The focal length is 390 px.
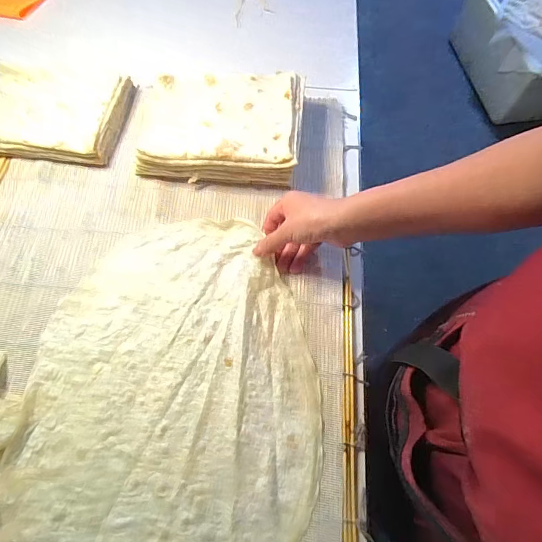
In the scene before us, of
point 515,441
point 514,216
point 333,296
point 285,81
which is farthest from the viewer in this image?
point 285,81

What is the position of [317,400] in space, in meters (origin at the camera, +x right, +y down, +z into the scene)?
(0.053, 0.149, 0.451)

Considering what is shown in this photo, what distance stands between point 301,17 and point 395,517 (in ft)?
2.962

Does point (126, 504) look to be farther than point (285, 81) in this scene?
No

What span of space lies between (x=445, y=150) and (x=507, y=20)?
605 millimetres

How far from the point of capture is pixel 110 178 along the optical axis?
1.837 ft

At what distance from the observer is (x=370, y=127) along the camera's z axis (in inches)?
72.50

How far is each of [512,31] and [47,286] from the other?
209.7cm

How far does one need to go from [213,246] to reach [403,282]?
3.604ft

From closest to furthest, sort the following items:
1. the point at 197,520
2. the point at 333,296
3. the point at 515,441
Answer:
1. the point at 515,441
2. the point at 197,520
3. the point at 333,296

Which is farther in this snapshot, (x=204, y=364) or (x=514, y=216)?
(x=204, y=364)

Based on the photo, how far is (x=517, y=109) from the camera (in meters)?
1.778

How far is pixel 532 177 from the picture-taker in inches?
13.25

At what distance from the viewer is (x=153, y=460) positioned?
41.9cm

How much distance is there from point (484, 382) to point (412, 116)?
1.873 meters

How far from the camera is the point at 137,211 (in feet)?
1.768

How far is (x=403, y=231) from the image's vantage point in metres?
0.410

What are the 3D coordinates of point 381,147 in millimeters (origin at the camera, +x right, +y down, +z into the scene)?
(517, -582, 1845)

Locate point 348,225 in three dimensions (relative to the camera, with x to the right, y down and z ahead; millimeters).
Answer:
(81, -48, 414)

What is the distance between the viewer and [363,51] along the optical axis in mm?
2173

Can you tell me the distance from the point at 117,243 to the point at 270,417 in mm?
301

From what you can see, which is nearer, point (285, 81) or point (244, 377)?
point (244, 377)

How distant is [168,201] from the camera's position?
1.792 feet
